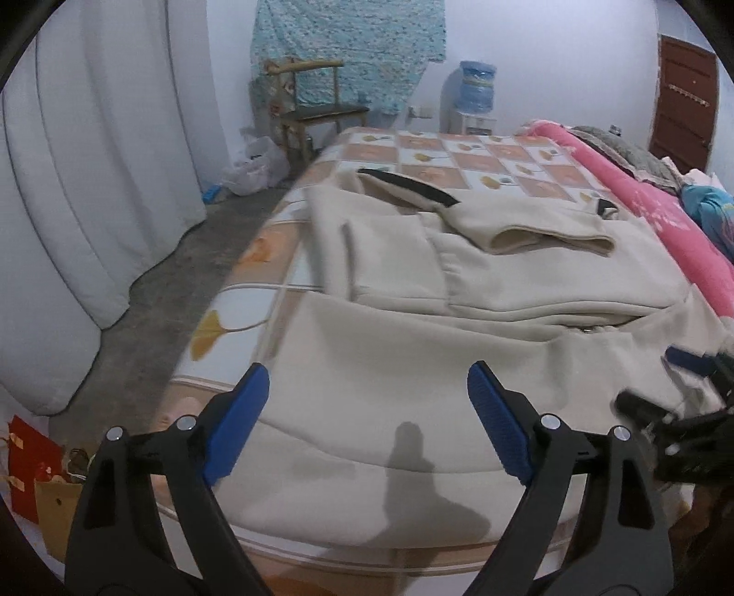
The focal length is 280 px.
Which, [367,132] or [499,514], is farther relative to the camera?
[367,132]

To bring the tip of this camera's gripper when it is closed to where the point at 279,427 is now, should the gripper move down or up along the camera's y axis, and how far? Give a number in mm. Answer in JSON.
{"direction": "down", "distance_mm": 39}

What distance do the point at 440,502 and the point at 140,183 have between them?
4.790 feet

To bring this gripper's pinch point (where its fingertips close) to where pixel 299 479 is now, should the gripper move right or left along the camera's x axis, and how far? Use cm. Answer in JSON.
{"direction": "left", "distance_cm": 3.5}

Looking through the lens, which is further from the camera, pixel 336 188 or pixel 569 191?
pixel 569 191

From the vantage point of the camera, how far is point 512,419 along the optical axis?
0.07m

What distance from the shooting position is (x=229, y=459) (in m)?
0.07

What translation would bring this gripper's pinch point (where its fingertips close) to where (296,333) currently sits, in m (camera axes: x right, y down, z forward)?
(-0.044, -0.009, 0.034)

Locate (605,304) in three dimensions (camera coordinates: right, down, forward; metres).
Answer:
(0.186, 0.010, 0.165)

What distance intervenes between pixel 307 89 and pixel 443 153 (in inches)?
66.03

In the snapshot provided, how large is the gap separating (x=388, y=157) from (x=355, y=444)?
444mm

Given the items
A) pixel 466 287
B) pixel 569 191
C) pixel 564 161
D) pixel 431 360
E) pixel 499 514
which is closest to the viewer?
pixel 499 514

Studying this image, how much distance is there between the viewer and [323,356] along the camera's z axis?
6.35 inches

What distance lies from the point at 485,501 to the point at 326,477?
0.270ft

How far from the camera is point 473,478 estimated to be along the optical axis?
0.11 metres

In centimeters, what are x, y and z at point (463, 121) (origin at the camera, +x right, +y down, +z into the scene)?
(62.7, -113.8, 156.3)

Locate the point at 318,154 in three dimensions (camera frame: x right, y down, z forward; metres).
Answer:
(-0.362, -0.964, 1.803)

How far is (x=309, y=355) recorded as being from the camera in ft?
0.53

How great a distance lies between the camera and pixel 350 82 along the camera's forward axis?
1.56 metres

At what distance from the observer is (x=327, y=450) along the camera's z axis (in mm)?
128

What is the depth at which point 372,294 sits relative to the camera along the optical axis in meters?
0.18

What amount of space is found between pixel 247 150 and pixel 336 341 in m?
1.83

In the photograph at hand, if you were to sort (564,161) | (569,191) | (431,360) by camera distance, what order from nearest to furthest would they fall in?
(431,360) → (569,191) → (564,161)

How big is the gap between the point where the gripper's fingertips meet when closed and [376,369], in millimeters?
32

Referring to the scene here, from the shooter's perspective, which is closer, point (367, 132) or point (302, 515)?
point (302, 515)

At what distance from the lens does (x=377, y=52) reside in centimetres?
139.7

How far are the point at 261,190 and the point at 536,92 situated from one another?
2044 mm
